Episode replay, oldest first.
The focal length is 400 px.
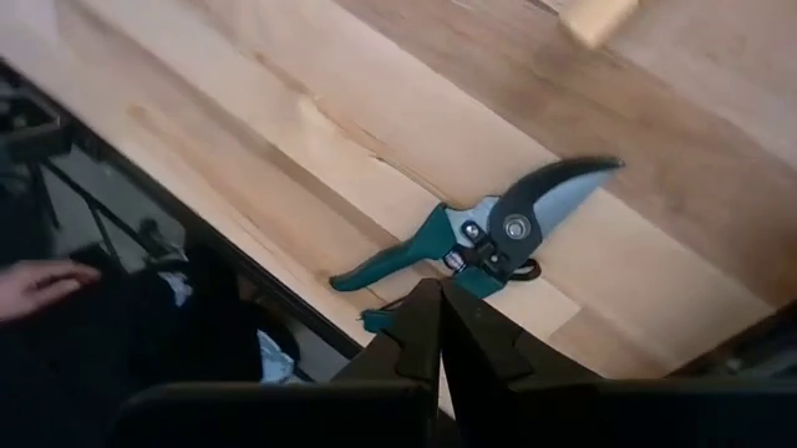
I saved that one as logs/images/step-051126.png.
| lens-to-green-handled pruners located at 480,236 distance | 193 mm |
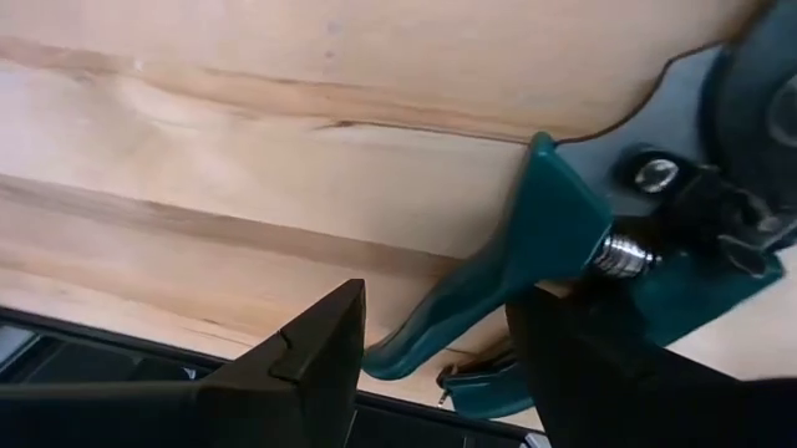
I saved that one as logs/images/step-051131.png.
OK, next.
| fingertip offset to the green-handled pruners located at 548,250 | 20 mm right, 20 mm up, 17 mm back |
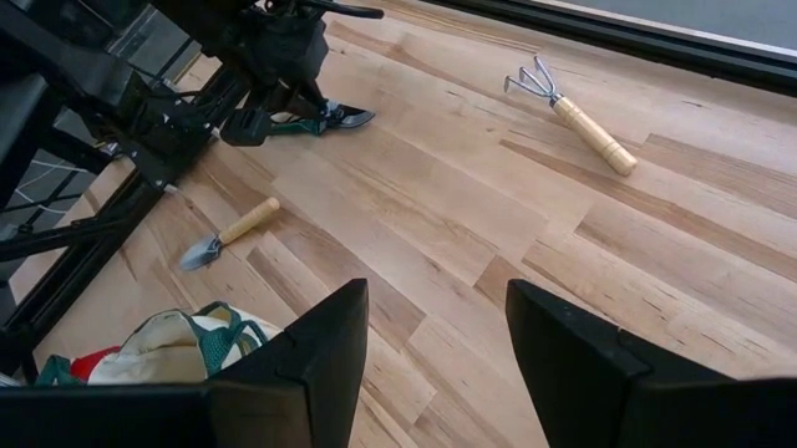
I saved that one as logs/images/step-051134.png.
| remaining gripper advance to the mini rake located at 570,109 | 287 mm |
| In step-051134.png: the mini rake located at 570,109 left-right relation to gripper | Right |
